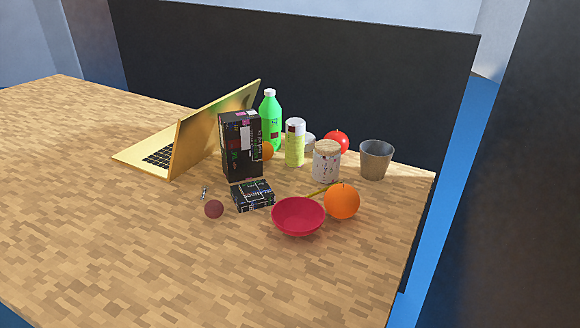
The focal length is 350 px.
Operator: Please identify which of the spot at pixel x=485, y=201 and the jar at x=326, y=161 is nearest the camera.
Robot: spot at pixel x=485, y=201
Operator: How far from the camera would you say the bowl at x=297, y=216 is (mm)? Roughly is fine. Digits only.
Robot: 785
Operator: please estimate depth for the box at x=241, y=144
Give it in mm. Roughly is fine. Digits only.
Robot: 849
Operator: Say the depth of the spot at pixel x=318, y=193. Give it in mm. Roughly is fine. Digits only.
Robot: 859
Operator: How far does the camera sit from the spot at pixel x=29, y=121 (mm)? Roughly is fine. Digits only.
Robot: 1180
